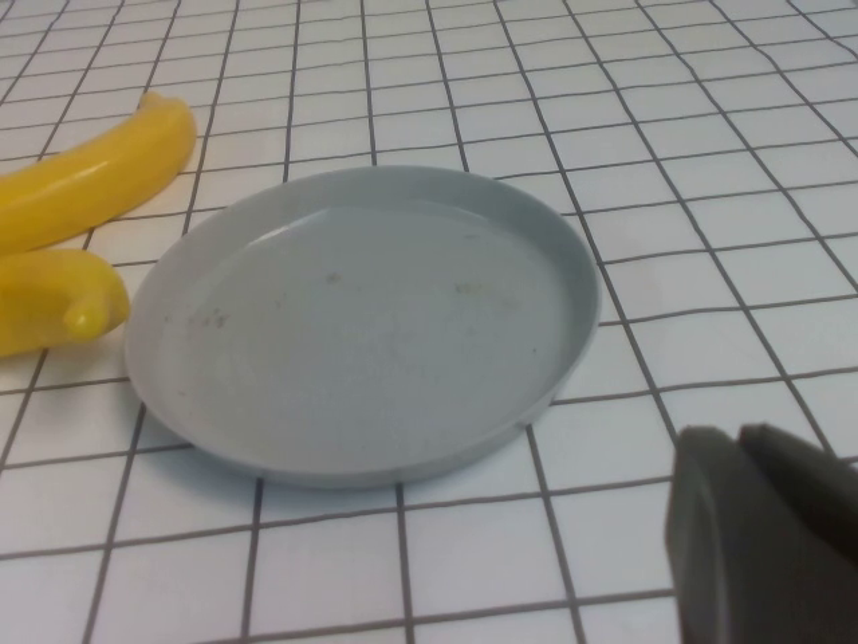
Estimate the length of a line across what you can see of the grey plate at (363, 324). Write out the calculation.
Physical size ~ 18.2 cm
Opposite edges: (126, 351), (600, 304)
Size in the image = sqrt((600 - 126)**2 + (351 - 304)**2) = 476 px
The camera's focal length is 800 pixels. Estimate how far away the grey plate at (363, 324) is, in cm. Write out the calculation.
Depth = focal length * physical size / size in the image = 800 * 18.2 / 476 = 30.6 cm
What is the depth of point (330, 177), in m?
0.388
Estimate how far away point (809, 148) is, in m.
0.410
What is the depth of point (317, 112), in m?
0.476
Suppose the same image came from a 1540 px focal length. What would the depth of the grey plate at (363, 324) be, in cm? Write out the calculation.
Depth = focal length * physical size / size in the image = 1540 * 18.2 / 476 = 58.9 cm
